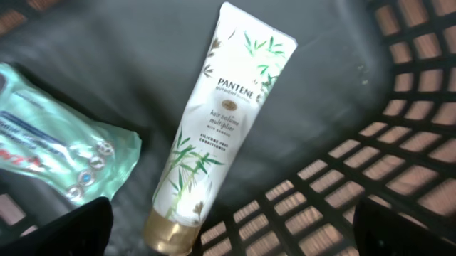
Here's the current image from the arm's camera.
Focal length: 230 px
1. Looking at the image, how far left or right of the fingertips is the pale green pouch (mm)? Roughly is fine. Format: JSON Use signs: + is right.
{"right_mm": -132}
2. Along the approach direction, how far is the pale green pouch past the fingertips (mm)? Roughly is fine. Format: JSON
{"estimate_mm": 86}
